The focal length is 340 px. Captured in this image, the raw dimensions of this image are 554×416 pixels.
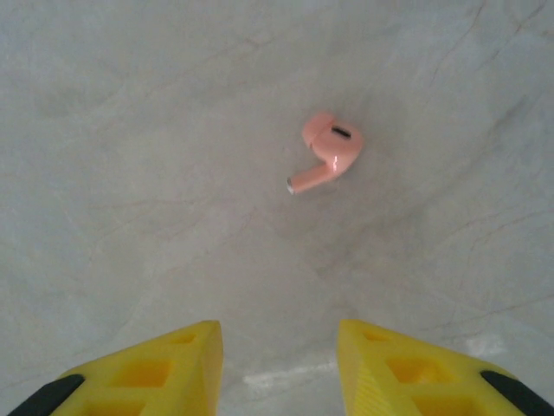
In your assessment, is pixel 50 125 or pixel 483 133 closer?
pixel 483 133

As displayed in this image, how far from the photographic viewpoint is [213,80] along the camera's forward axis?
13.2 cm

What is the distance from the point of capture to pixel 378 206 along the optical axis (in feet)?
0.423

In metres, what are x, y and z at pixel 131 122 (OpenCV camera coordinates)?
(-0.061, -0.037, 0.145)

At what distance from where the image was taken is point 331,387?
15.4 cm

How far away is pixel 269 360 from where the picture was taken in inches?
6.22

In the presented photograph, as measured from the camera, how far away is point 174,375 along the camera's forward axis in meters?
0.063

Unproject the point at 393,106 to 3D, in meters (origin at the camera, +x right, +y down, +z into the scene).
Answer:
(0.042, -0.036, 0.119)

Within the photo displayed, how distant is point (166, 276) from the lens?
0.526ft

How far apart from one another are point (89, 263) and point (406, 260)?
0.489ft

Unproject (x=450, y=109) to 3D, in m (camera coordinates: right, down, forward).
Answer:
(0.061, -0.034, 0.115)

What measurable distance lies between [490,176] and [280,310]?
97 millimetres

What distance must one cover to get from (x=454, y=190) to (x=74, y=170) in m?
0.163

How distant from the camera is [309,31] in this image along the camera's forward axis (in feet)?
0.393

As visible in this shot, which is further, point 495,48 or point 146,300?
point 146,300

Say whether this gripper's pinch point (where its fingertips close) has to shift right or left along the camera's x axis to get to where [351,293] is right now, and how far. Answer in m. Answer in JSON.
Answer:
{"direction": "right", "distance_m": 0.031}

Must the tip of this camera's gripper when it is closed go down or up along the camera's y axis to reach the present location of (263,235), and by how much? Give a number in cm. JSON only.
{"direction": "up", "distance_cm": 2.4}

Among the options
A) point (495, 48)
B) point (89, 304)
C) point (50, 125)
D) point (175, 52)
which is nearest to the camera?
point (495, 48)

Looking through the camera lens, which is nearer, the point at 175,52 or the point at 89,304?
the point at 175,52

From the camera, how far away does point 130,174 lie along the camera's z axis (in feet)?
0.497

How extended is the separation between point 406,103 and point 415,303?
0.077 m

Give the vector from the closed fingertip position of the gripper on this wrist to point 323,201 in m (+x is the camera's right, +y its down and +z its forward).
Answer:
(0.018, -0.038, 0.041)

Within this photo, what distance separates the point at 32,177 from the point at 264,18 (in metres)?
0.134

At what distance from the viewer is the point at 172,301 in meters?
0.163

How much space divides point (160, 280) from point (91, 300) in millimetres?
45

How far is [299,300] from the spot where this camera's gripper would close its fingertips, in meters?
0.055

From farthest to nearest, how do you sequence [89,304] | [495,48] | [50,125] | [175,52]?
[89,304]
[50,125]
[175,52]
[495,48]
